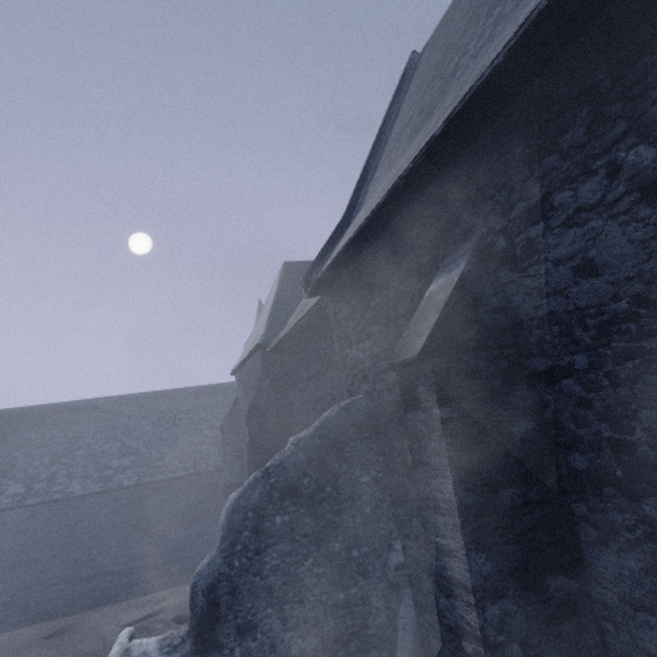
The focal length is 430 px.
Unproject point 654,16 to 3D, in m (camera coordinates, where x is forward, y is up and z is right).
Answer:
(2.72, 2.04, 2.13)

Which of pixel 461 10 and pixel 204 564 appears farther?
pixel 461 10

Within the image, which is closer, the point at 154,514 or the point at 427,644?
the point at 427,644

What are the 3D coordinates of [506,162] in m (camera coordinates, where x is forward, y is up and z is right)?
(4.02, 1.58, 1.68)

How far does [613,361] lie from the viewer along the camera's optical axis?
10.9ft

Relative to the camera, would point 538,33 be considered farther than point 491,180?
No

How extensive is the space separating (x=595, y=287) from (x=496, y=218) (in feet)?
3.98

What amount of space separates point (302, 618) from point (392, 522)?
1.77m

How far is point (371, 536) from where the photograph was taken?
6.72 metres

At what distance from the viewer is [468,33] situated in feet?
21.3

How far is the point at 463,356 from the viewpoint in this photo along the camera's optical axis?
3.99m

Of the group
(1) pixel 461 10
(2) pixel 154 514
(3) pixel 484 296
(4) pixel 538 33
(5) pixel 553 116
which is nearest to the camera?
(4) pixel 538 33

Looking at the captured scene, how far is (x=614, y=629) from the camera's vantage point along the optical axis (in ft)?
11.9

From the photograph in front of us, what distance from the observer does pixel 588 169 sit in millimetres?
3287

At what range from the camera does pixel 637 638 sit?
3455 mm

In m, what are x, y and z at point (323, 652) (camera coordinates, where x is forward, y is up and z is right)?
(6.21, -4.29, -0.08)

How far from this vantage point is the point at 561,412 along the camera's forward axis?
3.81m

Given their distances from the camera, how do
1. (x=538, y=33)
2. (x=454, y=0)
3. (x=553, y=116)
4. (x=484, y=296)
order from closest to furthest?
(x=538, y=33) < (x=553, y=116) < (x=484, y=296) < (x=454, y=0)

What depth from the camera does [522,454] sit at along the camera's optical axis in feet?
13.0

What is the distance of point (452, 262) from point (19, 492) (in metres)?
29.8

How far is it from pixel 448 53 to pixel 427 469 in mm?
7088

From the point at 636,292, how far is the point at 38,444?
33840 millimetres

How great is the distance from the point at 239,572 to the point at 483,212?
5.58 m
